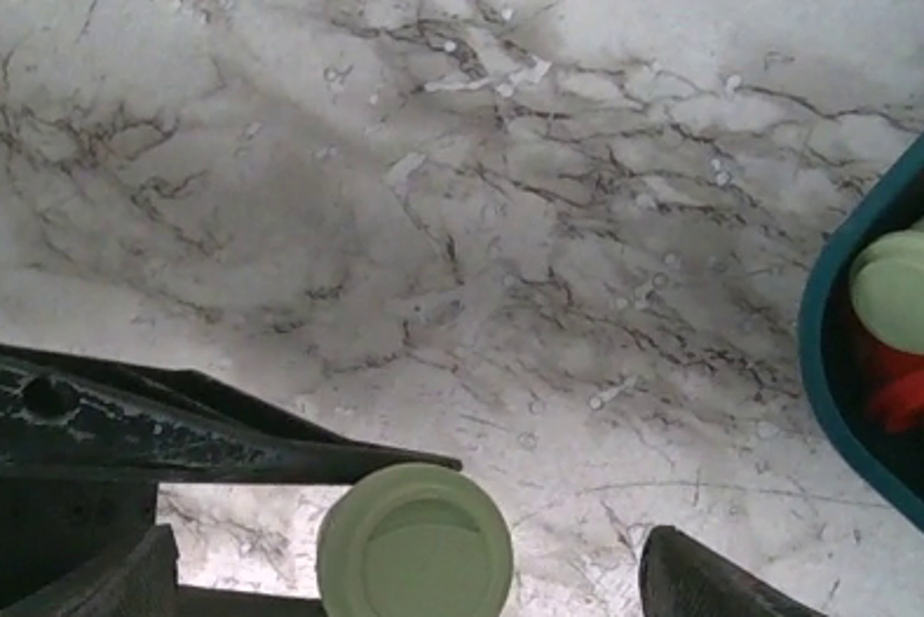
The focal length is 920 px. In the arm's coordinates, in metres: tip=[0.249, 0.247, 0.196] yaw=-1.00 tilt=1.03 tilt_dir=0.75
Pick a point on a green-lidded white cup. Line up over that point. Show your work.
Green-lidded white cup: pixel (413, 545)
Spot straight below the gripper: (411, 558)
Error right in the image ≈ 0.000 m
Error up in the image ≈ 0.002 m
Image right, in the arm's axes = (cos(yaw), sin(yaw)) = (cos(-1.00), sin(-1.00)) = (0.540, -0.841)
Image up, in the arm's axes = (-sin(yaw), cos(yaw)) = (0.841, 0.540)
Move = error right · image right + error up · image up = 0.000 · (0.540, -0.841) + 0.002 · (0.841, 0.540) = (0.002, 0.001) m
New position = tip + move = (0.249, 0.247) + (0.002, 0.001) = (0.251, 0.248) m
Length of the move = √(0.002² + 0.001²) = 0.002 m
Lined up already (within 0.02 m)? 0.002 < 0.02, so yes
